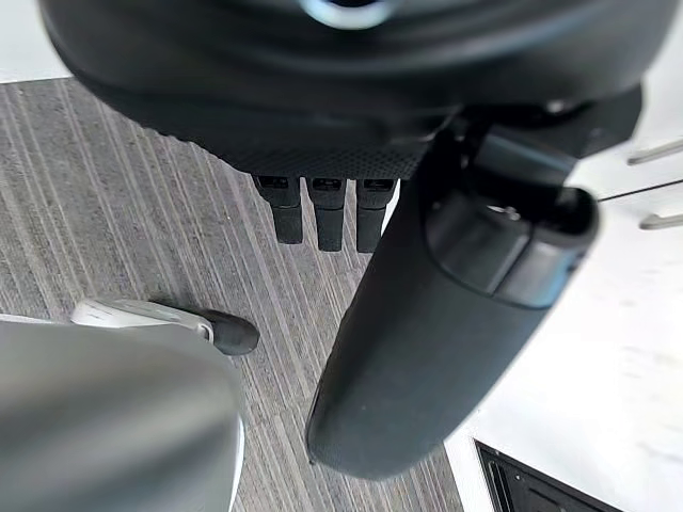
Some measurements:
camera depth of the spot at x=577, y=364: 43.2 cm.
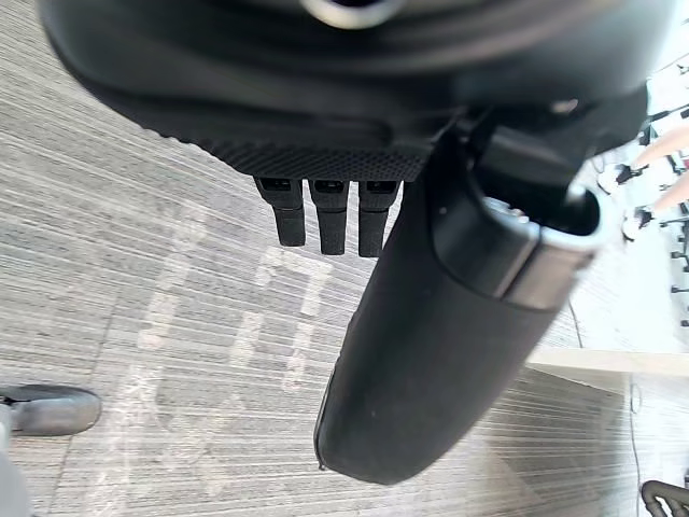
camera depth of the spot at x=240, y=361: 63.4 cm.
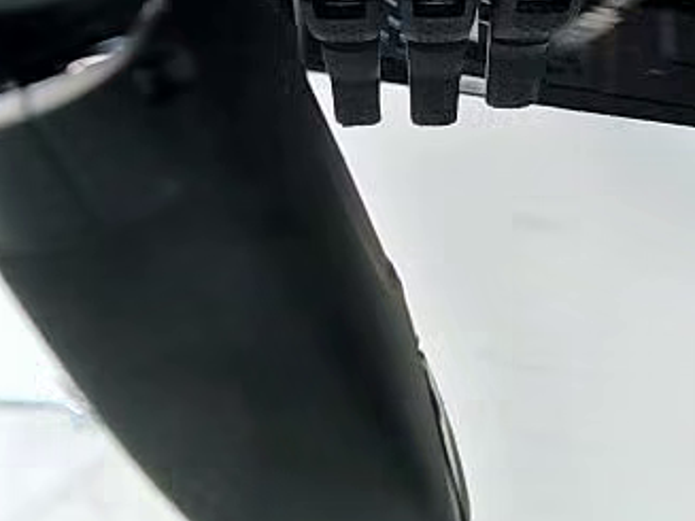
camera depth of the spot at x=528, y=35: 14.3 cm.
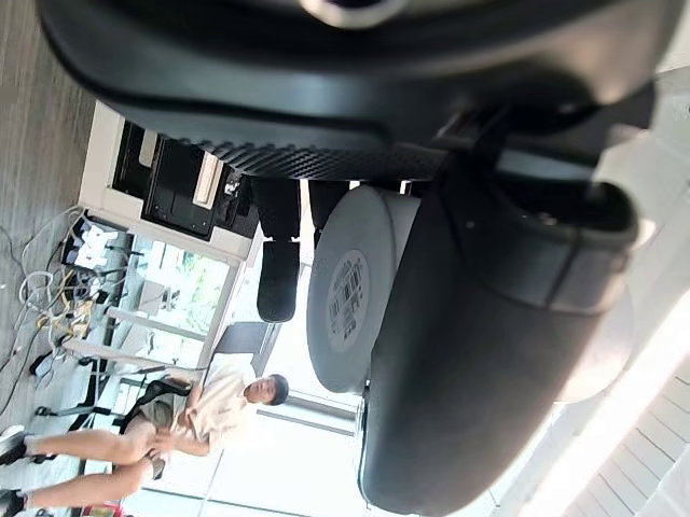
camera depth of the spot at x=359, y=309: 9.2 cm.
